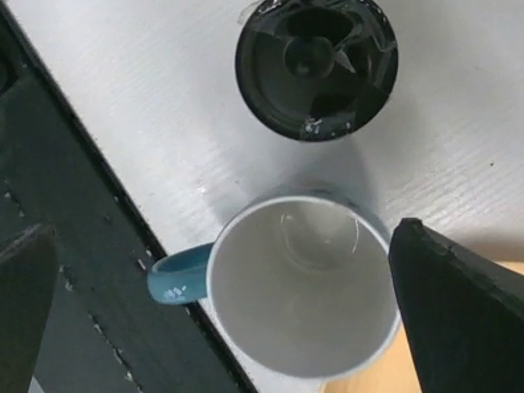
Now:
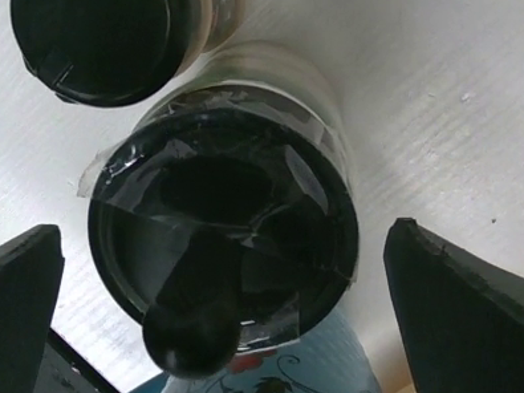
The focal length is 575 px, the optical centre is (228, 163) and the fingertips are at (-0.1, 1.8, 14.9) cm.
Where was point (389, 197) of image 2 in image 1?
[417, 133]
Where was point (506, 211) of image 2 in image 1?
[502, 158]
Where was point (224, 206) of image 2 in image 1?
[323, 36]
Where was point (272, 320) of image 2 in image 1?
[337, 117]
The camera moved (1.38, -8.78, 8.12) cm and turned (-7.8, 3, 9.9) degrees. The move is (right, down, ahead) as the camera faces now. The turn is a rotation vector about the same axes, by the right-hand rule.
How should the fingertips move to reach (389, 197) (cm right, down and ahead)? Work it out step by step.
Match in image 1: (417, 133)
Lens distortion: small
With the camera's turn undone = (417, 133) rotated by (7.8, -3, -9.9) degrees = (373, 25)
Shift in y = 25 − 197 = -172 px
Pixels from centre = 25 − 163 = -138 px
Depth = (focal length × move down − pixels from centre × move ahead) ÷ shift = (575 × (-8.78) − (-138) × 8.12) ÷ (-172) = (-5048.5 − (-1120.56)) ÷ (-172) = -3927.94 ÷ (-172) = 22.8 cm
Right of the camera = (x − centre x) × depth ÷ focal length = (389 − 228) × 22.8 ÷ 575 = 6.4 cm
Down from the camera = (y − centre y) × depth ÷ focal length = (197 − 163) × 22.8 ÷ 575 = 1.3 cm
Offset = (right, down, depth) − fingertips = (6.4, 1.3, 22.8) − (-0.1, 1.8, 14.9) = (6.5, -0.5, 7.9) cm
Is that point where the fingertips would close? no
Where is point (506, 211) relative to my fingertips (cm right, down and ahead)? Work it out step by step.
Match in image 1: (502, 158)
Lens distortion: small
With the camera's turn undone = (502, 158) rotated by (7.8, -3, -9.9) degrees = (458, 36)
Shift in y = 36 − 211 = -175 px
Pixels from centre = 36 − 163 = -127 px
Depth = (focal length × move down − pixels from centre × move ahead) ÷ shift = (575 × (-8.78) − (-127) × 8.12) ÷ (-175) = (-5048.5 − (-1031.24)) ÷ (-175) = -4017.26 ÷ (-175) = 23.0 cm
Right of the camera = (x − centre x) × depth ÷ focal length = (506 − 228) × 23.0 ÷ 575 = 11.1 cm
Down from the camera = (y − centre y) × depth ÷ focal length = (211 − 163) × 23.0 ÷ 575 = 1.9 cm
Offset = (right, down, depth) − fingertips = (11.1, 1.9, 23.0) − (-0.1, 1.8, 14.9) = (11.2, 0.1, 8.1) cm
Is that point where the fingertips would close? no
